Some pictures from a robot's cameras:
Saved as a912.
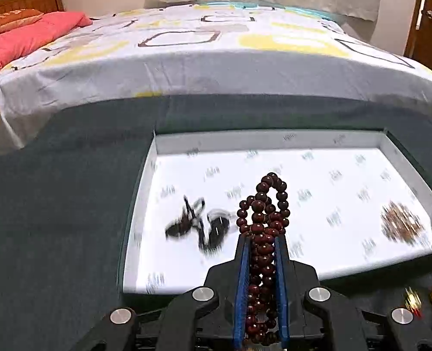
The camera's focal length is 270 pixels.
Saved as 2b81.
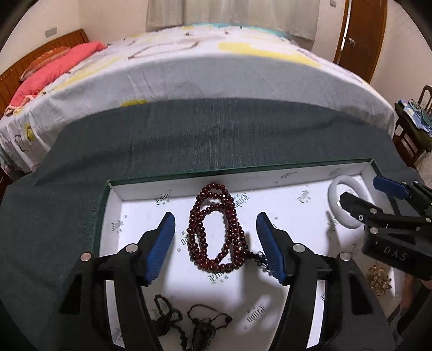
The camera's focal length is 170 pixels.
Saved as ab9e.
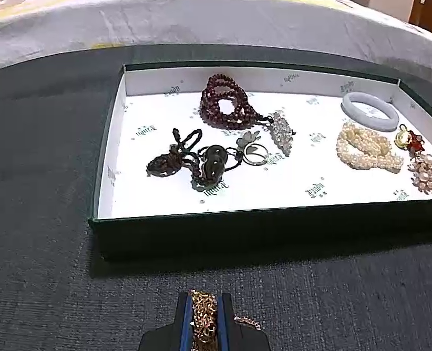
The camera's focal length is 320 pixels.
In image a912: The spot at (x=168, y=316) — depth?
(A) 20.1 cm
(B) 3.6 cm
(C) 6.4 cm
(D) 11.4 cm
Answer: C
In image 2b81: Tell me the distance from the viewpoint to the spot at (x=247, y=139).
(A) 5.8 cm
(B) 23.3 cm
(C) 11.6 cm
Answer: B
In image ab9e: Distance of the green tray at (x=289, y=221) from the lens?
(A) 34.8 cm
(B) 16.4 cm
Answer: B
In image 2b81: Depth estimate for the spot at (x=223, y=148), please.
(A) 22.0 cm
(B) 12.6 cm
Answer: A
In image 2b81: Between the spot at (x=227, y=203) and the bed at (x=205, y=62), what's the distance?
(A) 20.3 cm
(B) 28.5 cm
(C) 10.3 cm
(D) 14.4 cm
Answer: B
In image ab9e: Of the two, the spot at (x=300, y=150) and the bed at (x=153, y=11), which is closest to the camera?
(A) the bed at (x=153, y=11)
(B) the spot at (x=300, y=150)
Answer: B
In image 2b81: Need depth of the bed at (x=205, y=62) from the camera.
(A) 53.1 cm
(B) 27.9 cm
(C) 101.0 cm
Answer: B
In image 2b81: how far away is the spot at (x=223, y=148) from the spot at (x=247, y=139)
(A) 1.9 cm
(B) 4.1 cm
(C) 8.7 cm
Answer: B
